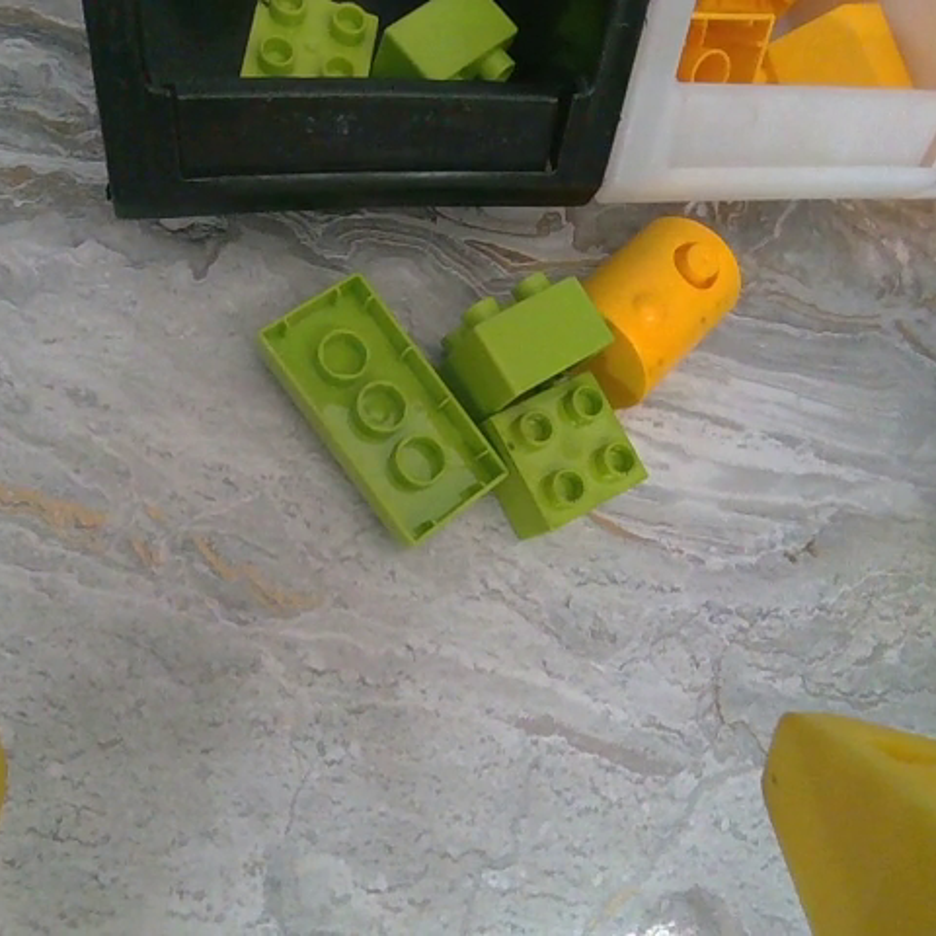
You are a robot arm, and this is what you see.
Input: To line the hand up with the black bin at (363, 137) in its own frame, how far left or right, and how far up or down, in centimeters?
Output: 0.5 cm to the left, 6.5 cm up.
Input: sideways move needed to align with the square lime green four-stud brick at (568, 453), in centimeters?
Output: 4.6 cm to the right.
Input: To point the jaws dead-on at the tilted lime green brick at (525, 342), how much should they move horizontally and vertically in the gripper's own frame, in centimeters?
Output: 3.3 cm to the right, 2.1 cm up.
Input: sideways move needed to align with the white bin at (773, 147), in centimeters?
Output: 10.4 cm to the right.
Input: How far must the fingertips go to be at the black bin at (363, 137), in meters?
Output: 0.138 m.
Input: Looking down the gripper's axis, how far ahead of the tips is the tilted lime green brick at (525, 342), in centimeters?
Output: 10.6 cm.
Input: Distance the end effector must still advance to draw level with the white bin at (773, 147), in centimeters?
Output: 15.2 cm.
